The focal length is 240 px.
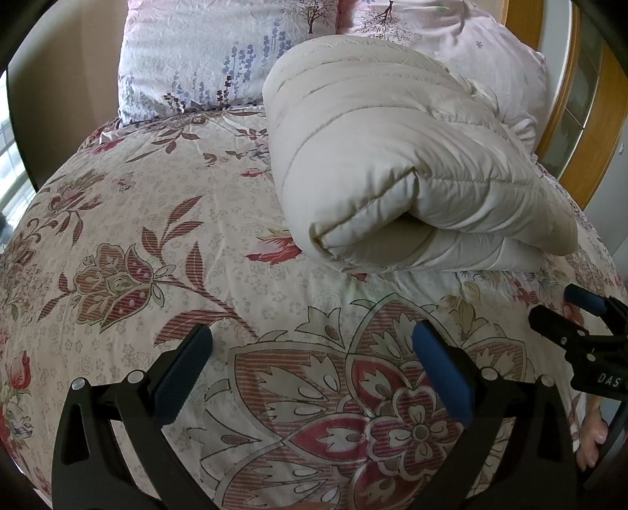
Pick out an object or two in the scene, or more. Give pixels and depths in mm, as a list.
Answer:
- cream quilted puffer coat (392, 164): 71 mm
- floral bed cover (156, 243): 147 mm

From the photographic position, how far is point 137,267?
13.2cm

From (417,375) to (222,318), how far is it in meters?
0.107

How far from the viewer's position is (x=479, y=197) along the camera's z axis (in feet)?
0.266

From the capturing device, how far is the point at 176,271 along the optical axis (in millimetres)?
135

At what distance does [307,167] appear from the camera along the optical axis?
0.088m

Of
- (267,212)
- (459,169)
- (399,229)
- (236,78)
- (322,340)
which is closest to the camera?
(459,169)

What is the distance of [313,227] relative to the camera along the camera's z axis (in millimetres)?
85

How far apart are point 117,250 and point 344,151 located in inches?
6.78

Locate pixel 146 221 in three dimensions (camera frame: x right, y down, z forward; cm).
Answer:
(-13.4, -2.7, 16.0)

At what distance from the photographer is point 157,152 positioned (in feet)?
0.774

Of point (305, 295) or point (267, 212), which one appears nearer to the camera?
point (305, 295)

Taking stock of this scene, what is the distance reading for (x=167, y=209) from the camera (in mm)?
170

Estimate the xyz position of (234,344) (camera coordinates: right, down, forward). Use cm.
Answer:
(-4.0, 4.5, 11.1)

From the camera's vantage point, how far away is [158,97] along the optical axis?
272 mm

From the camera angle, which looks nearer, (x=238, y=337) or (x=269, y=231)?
(x=238, y=337)

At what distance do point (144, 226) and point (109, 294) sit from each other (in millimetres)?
63

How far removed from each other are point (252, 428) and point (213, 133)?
1.020 feet
